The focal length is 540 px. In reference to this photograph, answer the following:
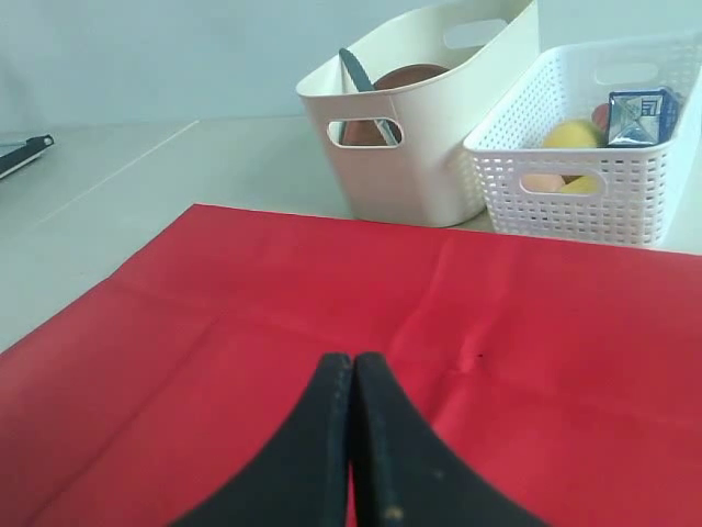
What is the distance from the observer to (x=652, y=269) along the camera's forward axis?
1.179 feet

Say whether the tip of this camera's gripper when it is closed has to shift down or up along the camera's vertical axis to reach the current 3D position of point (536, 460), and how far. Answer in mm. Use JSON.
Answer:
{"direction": "down", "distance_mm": 80}

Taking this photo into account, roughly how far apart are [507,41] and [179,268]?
0.39m

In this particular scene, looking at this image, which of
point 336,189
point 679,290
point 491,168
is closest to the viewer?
point 679,290

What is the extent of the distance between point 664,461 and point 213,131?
0.91 m

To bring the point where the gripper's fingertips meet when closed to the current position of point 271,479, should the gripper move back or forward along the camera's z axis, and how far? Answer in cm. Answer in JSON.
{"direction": "back", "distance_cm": 4.9}

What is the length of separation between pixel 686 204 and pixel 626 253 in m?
0.09

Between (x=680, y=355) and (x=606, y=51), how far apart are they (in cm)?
32.9

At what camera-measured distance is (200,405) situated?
0.39 meters

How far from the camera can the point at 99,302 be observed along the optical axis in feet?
1.84

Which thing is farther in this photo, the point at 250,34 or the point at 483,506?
the point at 250,34

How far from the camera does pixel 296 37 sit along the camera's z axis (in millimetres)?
841

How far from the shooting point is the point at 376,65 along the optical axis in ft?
1.98

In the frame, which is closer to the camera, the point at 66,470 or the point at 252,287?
the point at 66,470

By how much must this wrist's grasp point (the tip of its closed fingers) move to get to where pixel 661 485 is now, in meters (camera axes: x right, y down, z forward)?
(0.146, 0.081, 0.136)

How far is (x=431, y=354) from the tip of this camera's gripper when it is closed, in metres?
0.26

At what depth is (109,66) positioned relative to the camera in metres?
1.16

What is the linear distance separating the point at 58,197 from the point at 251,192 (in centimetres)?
44.7

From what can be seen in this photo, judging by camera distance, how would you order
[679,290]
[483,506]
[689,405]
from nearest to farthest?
1. [483,506]
2. [689,405]
3. [679,290]

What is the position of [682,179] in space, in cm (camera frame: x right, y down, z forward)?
(26.2, -4.9, 42.8)

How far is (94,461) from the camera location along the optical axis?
1.241ft

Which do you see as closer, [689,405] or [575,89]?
[689,405]

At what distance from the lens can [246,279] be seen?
513 mm

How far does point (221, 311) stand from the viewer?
483 mm

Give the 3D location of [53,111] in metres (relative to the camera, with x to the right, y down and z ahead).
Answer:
(-0.763, -0.339, 1.410)

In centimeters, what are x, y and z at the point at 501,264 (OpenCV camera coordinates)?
(11.6, 1.6, 41.2)

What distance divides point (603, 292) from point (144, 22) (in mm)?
962
